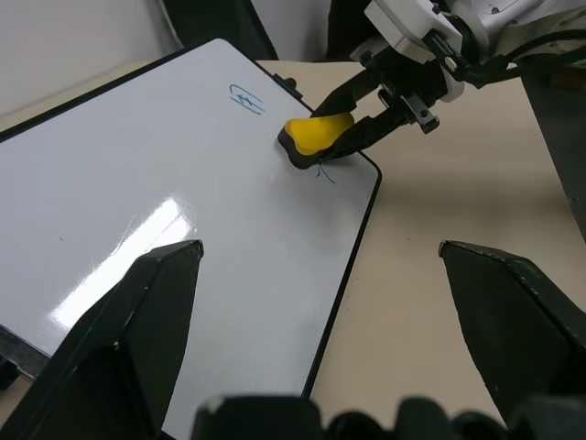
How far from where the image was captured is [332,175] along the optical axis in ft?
0.994

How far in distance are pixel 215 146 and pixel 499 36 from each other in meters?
0.197

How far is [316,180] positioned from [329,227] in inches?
1.69

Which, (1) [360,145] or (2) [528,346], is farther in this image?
(1) [360,145]

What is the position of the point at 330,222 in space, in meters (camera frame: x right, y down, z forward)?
(0.029, 0.000, 0.276)

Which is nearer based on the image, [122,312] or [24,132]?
[122,312]

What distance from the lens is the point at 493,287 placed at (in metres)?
0.077

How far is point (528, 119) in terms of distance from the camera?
437mm

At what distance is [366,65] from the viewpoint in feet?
0.873

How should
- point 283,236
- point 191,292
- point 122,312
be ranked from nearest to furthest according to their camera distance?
point 122,312 → point 191,292 → point 283,236

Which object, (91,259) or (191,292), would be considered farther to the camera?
(91,259)

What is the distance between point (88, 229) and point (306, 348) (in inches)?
5.19

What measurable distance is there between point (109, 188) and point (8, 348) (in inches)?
3.39

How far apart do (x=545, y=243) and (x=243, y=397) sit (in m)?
0.305

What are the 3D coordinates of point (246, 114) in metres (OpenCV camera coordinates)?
(-0.037, -0.086, 0.285)

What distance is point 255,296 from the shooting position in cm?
20.7

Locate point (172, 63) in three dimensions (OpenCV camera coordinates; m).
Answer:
(-0.090, -0.118, 0.265)

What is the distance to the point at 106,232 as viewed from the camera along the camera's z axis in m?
0.175

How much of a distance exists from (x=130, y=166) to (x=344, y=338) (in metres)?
0.166

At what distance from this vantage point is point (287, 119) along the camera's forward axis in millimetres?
309

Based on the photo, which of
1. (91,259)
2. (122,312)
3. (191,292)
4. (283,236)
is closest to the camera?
(122,312)

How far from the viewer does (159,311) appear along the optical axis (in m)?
0.070

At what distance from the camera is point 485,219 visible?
1.010ft
